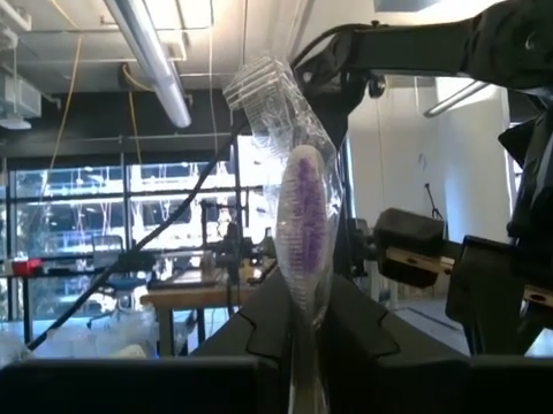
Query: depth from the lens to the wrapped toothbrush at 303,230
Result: 0.082 meters
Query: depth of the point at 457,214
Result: 4.012 meters
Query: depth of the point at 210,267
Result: 2.051 meters
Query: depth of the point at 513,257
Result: 0.177 meters
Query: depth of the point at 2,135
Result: 3.947 meters
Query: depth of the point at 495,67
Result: 0.240 meters
